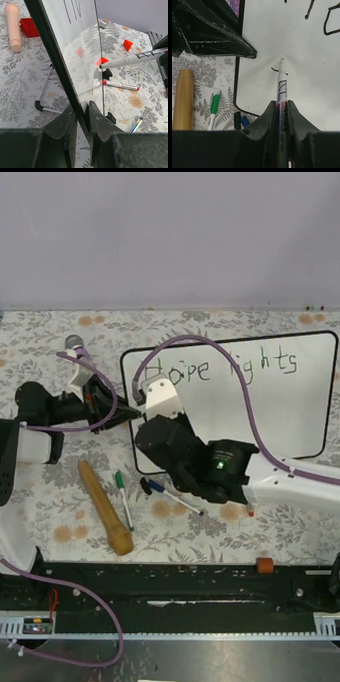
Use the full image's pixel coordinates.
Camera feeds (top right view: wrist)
Input: How far are the whiteboard marker @ (281, 88) and the surface at (240, 87) from each other? Reply in plain English.
Output: A straight line from the whiteboard marker @ (281, 88) to the surface at (240, 87) would be 13.5 cm long.
Input: What depth would a depth sensor at the camera report for the whiteboard marker @ (281, 88)? Reply in plain English.
Output: The z-distance from the camera to the whiteboard marker @ (281, 88) is 14.6 cm.
Input: How far from the camera would you say the short dark stroke @ (274, 69) is? Reply in plain English.
Output: The depth of the short dark stroke @ (274, 69) is 21.8 cm.
Input: From the camera's point of view, is the surface at (245, 51) or the surface at (319, 25) farther away? Reply in plain English.
Output: Of the surface at (319, 25) and the surface at (245, 51), the more remote from the camera is the surface at (245, 51).
Input: What's the z-distance of the surface at (301, 78) from the camera? Reply in plain English.
Output: The surface at (301, 78) appears at a camera distance of 21.5 cm.
Input: How much farther away does the surface at (230, 82) sit than the surface at (312, 21)? Reply in plain English.
Output: Behind the surface at (312, 21), at a greater camera distance, sits the surface at (230, 82), by 21.1 cm.
Input: please estimate depth for the surface at (273, 59)
Reply in plain English.
Output: In camera coordinates, the surface at (273, 59) has a depth of 20.6 cm.
